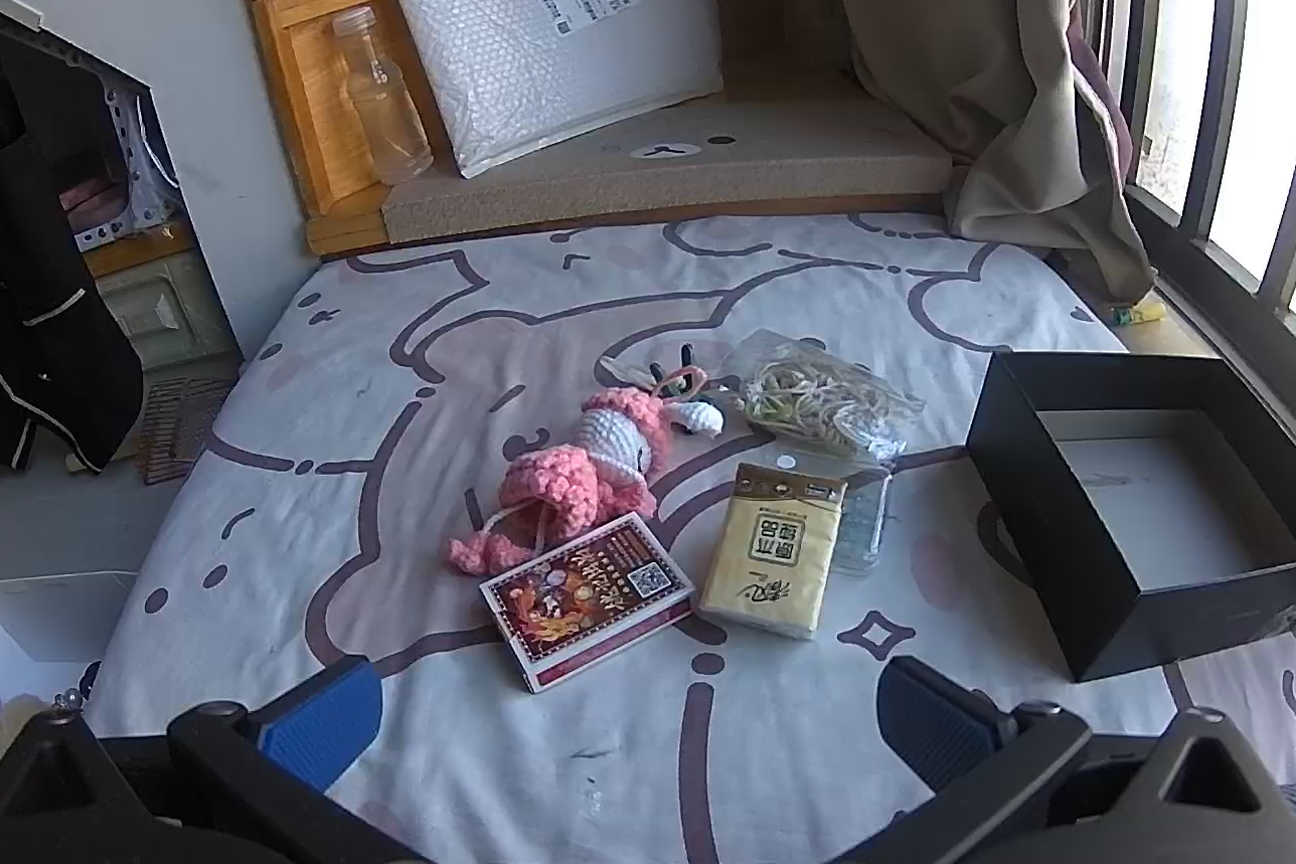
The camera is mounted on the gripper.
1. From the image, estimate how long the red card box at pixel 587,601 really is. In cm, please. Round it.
9
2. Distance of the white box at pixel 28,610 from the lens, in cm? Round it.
51
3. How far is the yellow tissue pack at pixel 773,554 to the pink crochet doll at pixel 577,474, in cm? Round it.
10
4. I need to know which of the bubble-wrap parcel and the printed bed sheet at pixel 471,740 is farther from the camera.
bubble-wrap parcel
